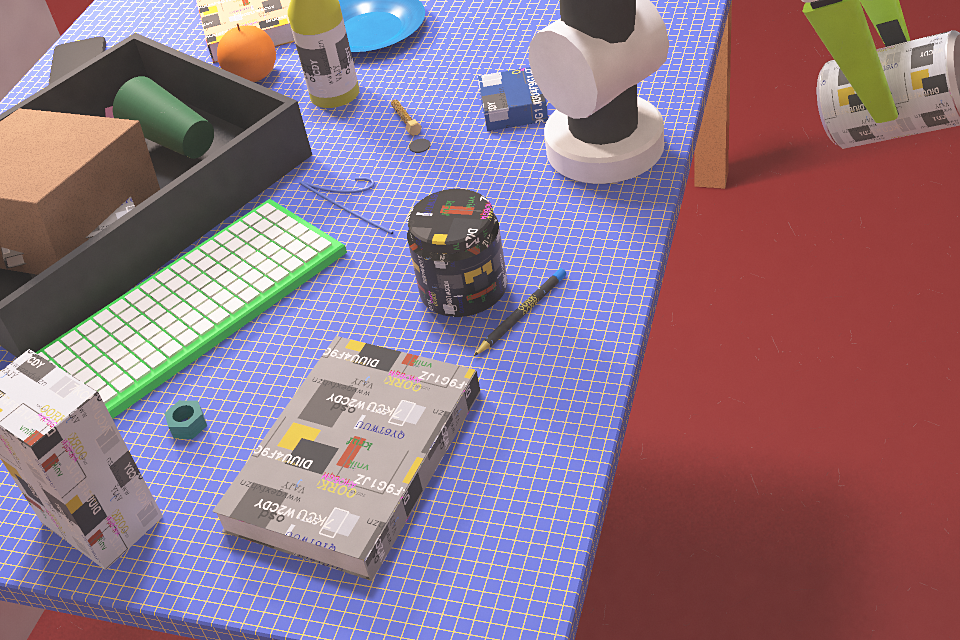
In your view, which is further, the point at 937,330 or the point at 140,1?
the point at 937,330

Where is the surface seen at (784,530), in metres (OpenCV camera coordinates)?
(0.517, 0.358, 2.029)

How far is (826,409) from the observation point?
2204mm

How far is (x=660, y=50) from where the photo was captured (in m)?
1.222

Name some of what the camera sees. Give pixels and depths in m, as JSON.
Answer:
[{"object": "keyboard", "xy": [192, 304], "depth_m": 1.198}, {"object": "box", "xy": [71, 460], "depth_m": 0.921}]

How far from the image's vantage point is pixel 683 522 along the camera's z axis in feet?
6.780

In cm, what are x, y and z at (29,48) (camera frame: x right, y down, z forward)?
(-72.4, -43.6, 191.9)

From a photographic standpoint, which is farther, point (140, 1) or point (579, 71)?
point (140, 1)

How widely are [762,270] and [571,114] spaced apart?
4.426 ft

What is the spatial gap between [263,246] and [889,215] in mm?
1717

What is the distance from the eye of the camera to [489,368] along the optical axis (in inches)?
43.53

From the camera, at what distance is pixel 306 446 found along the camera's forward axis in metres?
1.027

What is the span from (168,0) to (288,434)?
90.7 centimetres

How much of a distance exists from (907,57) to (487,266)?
0.408m

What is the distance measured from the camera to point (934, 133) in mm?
2737

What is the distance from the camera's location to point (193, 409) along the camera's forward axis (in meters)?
1.097

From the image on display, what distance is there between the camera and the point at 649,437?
2.210 meters

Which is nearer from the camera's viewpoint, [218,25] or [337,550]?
[337,550]
